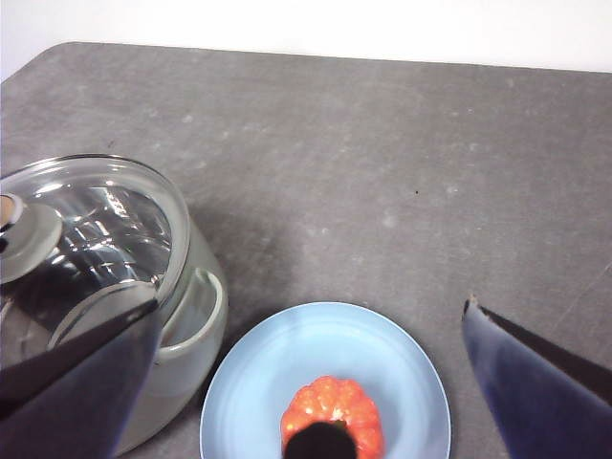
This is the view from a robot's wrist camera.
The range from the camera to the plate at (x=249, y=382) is 15.4 inches.
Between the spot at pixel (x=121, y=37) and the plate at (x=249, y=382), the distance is 30.1 inches.
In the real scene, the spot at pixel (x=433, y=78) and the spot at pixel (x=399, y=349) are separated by 17.6 inches, point to point.
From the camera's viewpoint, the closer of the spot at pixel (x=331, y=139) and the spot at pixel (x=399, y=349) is the spot at pixel (x=399, y=349).
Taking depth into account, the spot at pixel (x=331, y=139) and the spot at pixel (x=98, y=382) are 21.0 inches apart.
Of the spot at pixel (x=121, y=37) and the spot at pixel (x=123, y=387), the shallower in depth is the spot at pixel (x=123, y=387).
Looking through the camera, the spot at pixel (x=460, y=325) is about 16.0 inches away.
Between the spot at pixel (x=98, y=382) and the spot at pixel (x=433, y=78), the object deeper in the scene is the spot at pixel (x=433, y=78).
